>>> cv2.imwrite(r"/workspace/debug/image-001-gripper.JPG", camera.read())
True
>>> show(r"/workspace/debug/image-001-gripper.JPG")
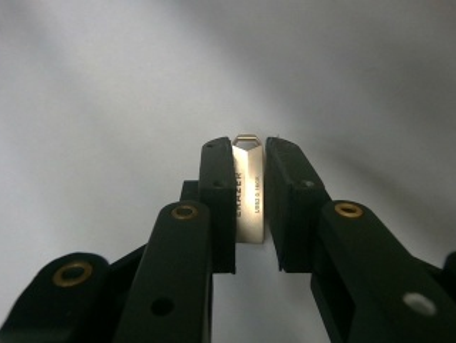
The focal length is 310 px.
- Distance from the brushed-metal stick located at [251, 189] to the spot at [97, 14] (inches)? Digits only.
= 4.8
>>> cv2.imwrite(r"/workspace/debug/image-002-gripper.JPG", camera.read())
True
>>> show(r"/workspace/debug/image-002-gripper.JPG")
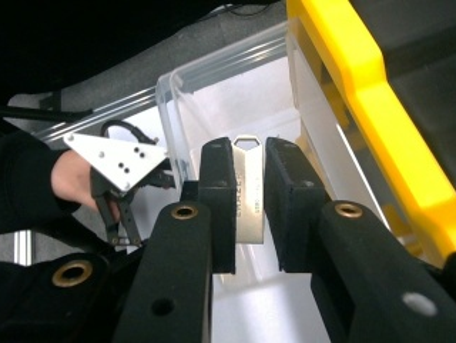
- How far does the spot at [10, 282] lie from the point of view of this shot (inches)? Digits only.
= 15.9
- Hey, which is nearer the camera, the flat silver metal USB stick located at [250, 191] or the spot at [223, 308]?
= flat silver metal USB stick located at [250, 191]
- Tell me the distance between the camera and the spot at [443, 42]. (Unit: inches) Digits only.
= 4.4
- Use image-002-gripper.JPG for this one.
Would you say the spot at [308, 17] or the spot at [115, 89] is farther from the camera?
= spot at [115, 89]
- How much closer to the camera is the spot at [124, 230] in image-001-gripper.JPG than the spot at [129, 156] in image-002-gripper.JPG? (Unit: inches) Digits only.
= 6.6
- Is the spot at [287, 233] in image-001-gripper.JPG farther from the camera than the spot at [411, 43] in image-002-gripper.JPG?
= Nope.
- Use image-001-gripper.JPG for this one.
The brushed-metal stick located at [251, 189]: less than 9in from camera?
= Yep.
